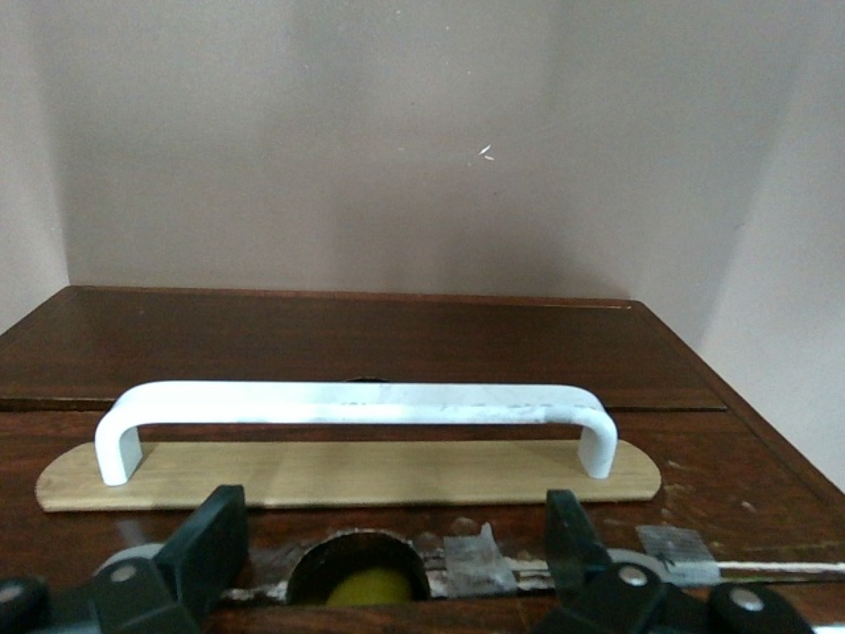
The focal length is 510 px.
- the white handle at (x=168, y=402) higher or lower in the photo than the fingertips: Higher.
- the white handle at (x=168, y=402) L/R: Left.
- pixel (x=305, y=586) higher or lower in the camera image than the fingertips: Lower.
